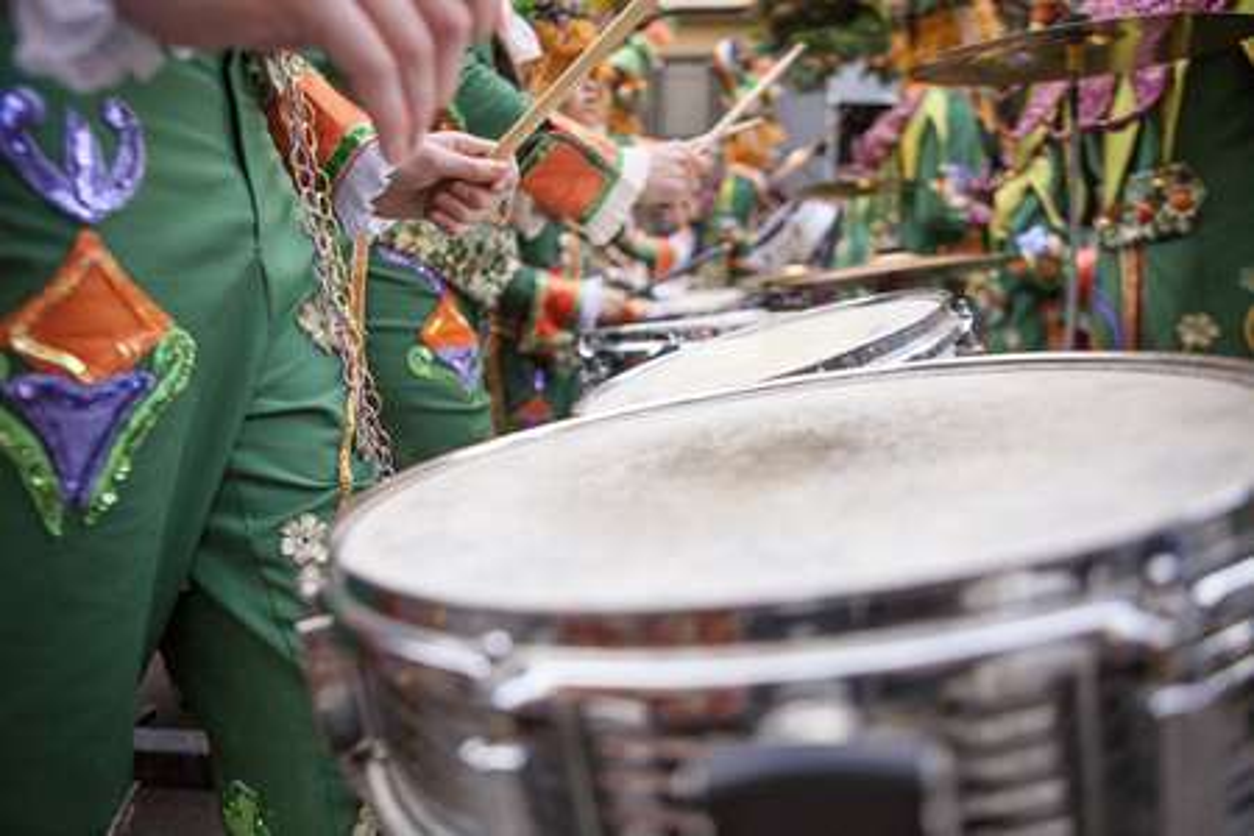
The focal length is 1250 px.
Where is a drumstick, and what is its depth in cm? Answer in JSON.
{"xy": [751, 96], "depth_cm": 160.2}
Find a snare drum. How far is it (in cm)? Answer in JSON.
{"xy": [795, 349], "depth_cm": 106.7}
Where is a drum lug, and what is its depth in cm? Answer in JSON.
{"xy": [333, 684], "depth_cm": 60.7}
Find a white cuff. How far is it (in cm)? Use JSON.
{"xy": [620, 196], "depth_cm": 137.9}
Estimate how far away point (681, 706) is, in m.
0.509
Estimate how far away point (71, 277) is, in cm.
69.2
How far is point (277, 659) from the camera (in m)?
0.809
